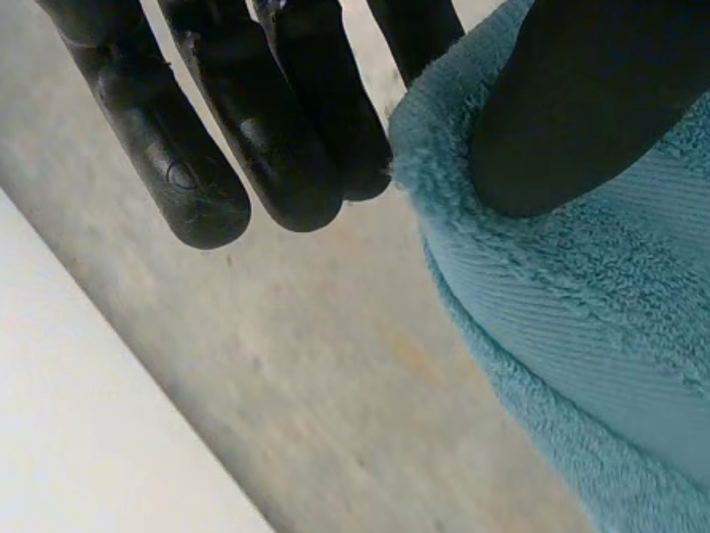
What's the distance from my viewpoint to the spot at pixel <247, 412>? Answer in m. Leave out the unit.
0.649
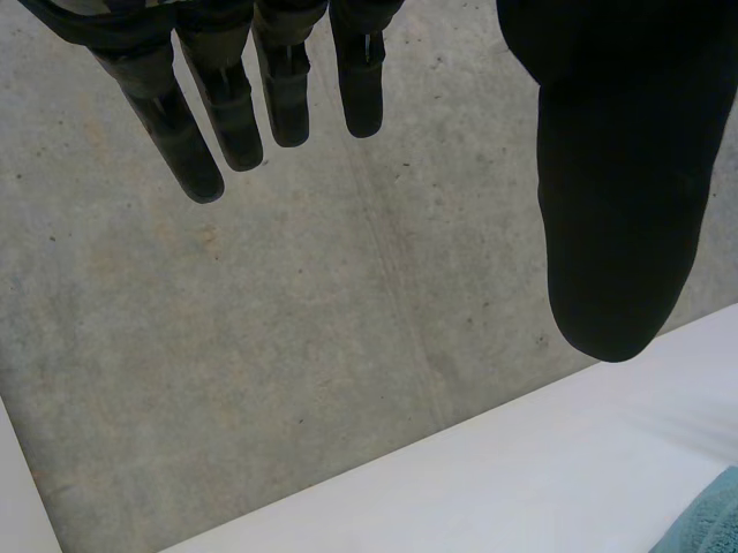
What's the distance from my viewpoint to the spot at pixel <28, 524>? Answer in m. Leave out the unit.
0.569
